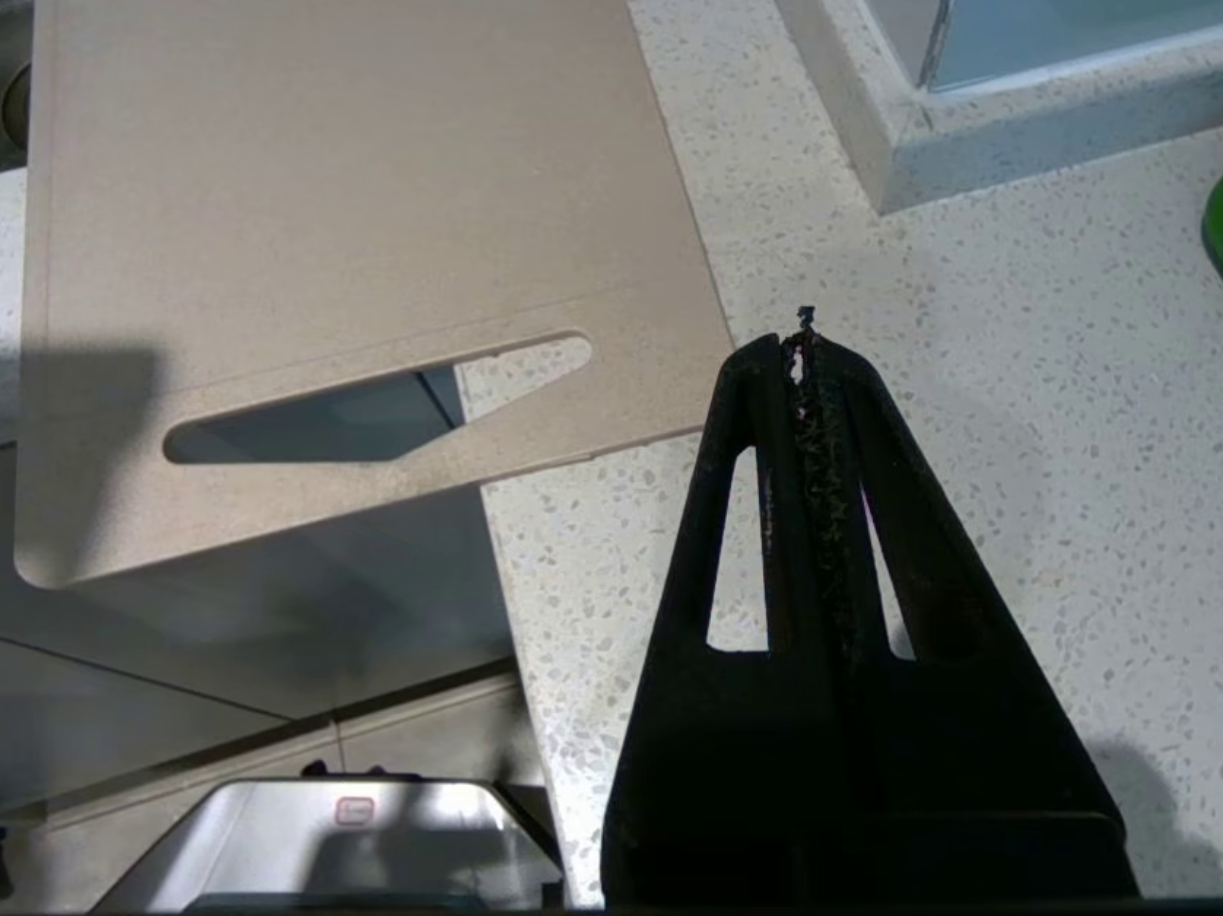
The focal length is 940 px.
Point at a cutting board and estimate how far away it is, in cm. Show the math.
Position in the image: (355, 184)
Edges: (28, 230), (695, 230)
Apparent size = 695 - 28 = 667 px
Actual size ≈ 24.9 cm
Distance from the camera = focal length × actual size / apparent size = 940 × 24.9 / 667 = 35.1 cm
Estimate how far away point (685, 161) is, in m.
0.365
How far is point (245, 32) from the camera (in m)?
0.392
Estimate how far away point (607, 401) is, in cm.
31.9
